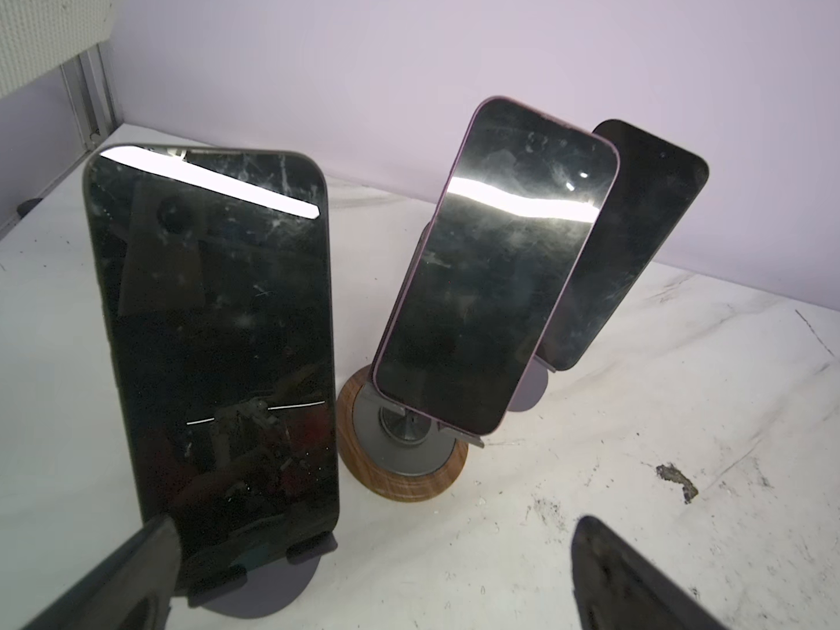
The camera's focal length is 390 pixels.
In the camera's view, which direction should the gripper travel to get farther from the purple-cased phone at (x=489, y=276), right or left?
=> left
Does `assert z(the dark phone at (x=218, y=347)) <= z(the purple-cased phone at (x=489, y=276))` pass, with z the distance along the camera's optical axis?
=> yes
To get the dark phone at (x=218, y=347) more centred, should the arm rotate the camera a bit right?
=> no
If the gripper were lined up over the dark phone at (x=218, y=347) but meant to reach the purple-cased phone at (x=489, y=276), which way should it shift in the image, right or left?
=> right
